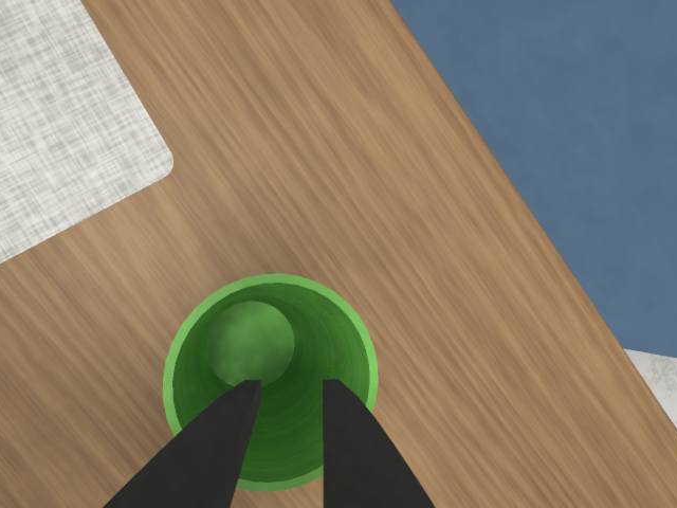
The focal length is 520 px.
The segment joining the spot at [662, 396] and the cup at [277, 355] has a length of 56.9 in.
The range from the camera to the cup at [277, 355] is 10.5 in.
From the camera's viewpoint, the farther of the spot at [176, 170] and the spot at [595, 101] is the spot at [595, 101].
